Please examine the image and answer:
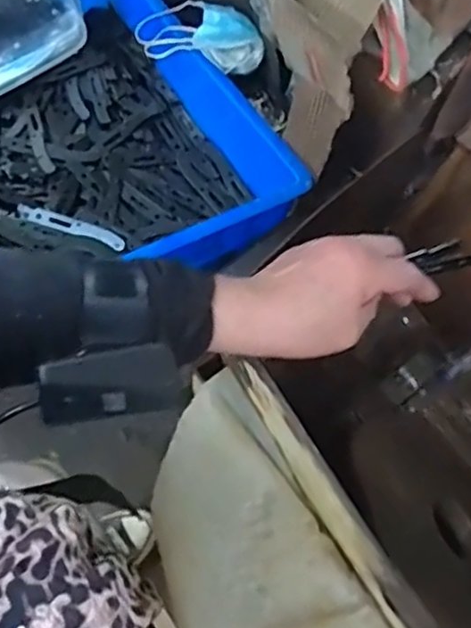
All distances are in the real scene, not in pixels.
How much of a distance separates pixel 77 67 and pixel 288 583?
0.585 meters

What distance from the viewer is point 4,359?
324 millimetres

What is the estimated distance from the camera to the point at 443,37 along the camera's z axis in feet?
1.593

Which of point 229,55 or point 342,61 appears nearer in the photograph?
point 342,61

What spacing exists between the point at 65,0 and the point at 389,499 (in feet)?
1.972

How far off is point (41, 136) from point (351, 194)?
0.344 m

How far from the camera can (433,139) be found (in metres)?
0.569

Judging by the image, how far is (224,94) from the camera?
66.2 cm

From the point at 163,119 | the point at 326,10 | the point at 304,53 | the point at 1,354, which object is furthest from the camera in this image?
the point at 163,119

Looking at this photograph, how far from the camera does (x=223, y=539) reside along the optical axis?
0.563m

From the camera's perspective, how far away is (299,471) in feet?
1.623

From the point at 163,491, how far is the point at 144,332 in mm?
291

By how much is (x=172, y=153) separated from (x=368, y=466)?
392 mm

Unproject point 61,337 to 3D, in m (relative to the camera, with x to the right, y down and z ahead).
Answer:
(-0.091, 0.012, 0.337)

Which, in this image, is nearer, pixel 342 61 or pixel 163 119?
pixel 342 61

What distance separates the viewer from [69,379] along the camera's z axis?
32.3 cm

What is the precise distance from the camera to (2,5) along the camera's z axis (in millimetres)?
658

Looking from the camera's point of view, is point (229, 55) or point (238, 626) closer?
point (238, 626)

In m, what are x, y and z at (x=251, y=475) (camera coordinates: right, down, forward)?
(0.011, 0.128, 0.548)

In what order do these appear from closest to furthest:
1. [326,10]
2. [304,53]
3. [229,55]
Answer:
[326,10]
[304,53]
[229,55]

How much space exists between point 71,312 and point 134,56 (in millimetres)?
511

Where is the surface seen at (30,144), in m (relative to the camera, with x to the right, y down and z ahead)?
(-0.228, -0.188, 0.697)

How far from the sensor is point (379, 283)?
0.400 meters
